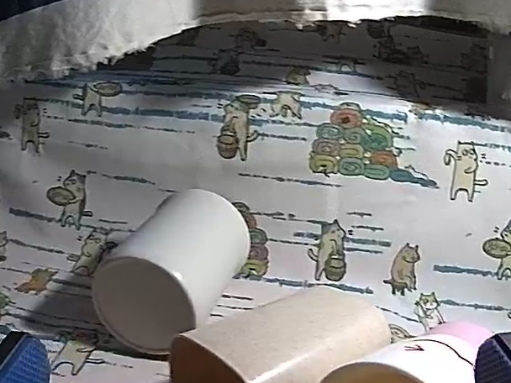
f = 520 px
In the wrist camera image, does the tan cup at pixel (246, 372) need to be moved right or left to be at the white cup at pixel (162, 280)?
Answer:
Left.
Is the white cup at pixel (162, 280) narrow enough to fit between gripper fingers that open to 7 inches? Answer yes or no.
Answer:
Yes.
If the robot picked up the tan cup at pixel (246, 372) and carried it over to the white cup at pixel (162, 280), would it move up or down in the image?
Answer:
Up.
